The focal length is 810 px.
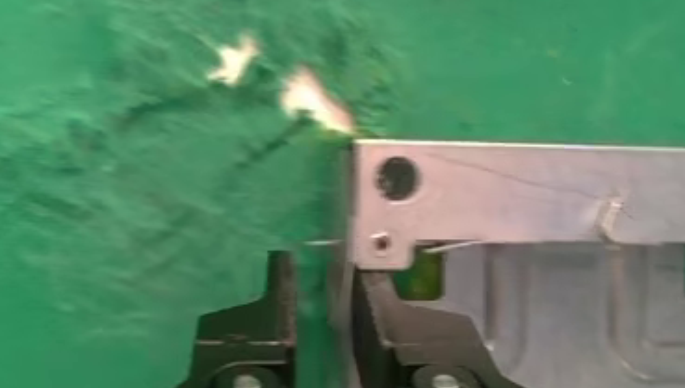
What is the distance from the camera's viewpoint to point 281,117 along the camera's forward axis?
18.1 centimetres

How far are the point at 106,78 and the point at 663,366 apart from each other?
13.3 cm

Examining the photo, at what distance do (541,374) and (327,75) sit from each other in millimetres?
80

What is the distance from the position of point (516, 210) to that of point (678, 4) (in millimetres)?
88

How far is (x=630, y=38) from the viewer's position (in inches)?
7.92

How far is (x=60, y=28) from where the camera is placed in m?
0.173

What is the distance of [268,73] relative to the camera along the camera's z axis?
0.182 meters

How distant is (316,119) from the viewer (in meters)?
0.183

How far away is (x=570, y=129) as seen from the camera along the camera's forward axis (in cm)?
18.8

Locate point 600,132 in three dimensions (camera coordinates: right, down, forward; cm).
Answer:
(5.9, -1.4, 19.1)

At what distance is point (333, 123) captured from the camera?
0.604 ft

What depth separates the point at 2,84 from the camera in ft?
0.553

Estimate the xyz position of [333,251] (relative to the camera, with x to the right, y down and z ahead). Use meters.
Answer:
(-0.002, 0.013, 0.182)

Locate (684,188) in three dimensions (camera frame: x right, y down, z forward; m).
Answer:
(0.065, -0.001, 0.160)

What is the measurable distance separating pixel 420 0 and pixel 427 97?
0.078 ft

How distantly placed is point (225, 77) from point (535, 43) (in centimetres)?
7.1

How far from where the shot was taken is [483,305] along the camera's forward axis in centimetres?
16.8

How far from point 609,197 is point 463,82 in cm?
4.4
